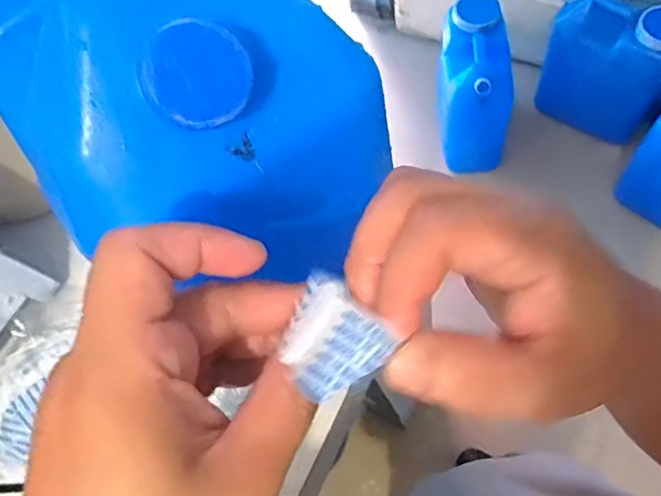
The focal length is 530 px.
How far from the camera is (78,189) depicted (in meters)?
0.23

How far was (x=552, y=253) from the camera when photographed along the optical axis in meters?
0.17

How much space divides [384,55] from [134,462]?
1985 mm

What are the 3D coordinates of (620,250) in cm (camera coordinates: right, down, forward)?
(99.3, 0.8, 169.8)

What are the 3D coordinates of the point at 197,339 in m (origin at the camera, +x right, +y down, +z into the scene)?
(-0.044, 0.031, 0.194)

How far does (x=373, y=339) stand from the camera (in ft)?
0.56

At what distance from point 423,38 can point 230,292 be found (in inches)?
69.18

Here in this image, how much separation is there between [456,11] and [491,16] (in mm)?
92

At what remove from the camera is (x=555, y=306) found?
172 mm

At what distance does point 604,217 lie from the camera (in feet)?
5.51

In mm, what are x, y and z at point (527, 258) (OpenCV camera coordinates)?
(65, 3, 167)

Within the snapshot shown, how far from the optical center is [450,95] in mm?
1365

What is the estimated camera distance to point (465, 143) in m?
1.40

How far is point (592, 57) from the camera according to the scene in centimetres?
132.8

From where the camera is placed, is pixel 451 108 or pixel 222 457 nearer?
pixel 222 457

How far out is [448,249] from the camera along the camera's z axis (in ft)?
0.55

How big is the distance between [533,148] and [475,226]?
5.487 ft

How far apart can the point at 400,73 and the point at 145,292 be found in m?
1.94

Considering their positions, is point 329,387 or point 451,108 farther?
point 451,108

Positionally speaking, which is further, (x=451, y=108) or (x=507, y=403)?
(x=451, y=108)

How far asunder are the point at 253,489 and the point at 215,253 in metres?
0.08
